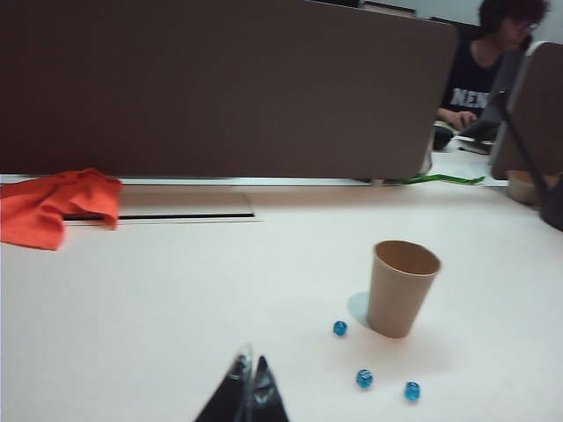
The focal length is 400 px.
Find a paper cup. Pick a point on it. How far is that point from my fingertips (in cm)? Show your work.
Where the fingertips would meet: at (249, 372), depth ≈ 9.5 cm
Paper cup: at (398, 302), depth ≈ 42.8 cm
Ahead = object depth - fingertip depth = 42.8 - 9.5 = 33.3 cm
Right of the fingertips ≈ 12.6 cm
Down from the fingertips ≈ 5.9 cm
Straight-line distance = √(ahead² + right² + down²) = √(33.3² + 12.6² + 5.9²) = 36.1 cm
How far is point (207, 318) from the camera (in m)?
0.442
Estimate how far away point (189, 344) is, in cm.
40.5
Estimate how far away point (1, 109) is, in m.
0.599
